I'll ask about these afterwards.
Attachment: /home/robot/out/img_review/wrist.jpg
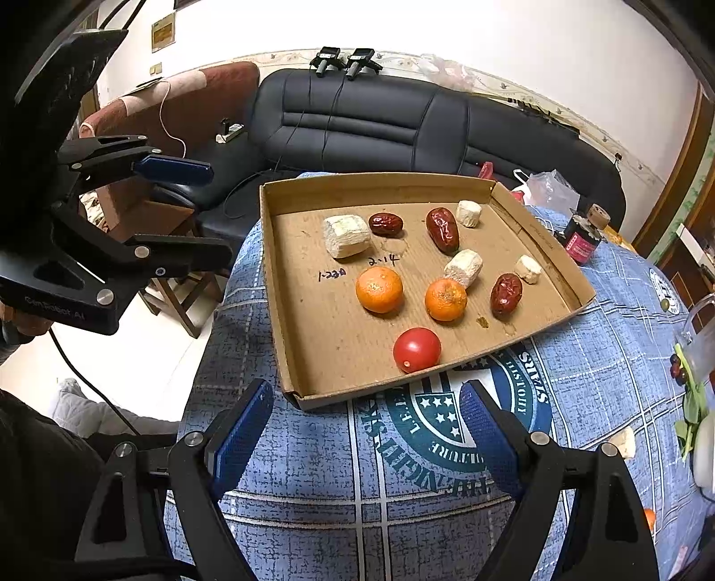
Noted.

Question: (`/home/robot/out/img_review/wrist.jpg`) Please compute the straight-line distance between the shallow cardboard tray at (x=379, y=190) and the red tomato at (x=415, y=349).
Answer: 7.6 inches

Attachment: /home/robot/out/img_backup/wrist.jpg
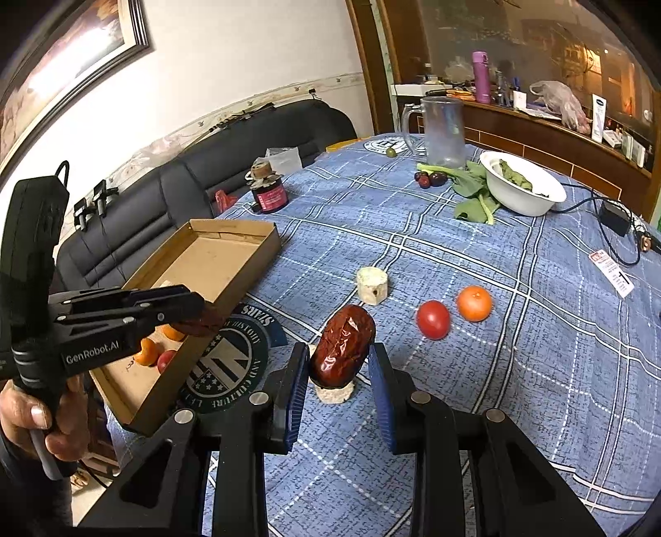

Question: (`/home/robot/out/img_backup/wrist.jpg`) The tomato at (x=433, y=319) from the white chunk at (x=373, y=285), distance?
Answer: 2.6 inches

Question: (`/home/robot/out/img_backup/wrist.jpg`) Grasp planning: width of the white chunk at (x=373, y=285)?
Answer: 1.2 inches

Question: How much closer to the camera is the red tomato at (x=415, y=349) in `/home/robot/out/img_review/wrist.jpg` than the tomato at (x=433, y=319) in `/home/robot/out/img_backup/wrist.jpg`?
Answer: 1.3 inches

